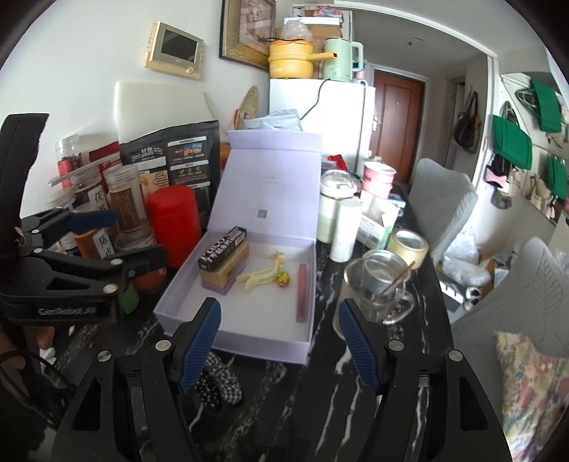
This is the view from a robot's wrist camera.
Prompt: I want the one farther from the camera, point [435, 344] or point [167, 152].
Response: point [167, 152]

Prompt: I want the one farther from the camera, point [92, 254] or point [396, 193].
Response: point [396, 193]

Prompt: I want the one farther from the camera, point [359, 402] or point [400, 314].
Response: point [400, 314]

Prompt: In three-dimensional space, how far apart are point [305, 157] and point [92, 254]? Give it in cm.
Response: 46.8

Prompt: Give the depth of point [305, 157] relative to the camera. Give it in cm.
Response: 47.8

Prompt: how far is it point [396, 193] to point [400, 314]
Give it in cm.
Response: 70.7

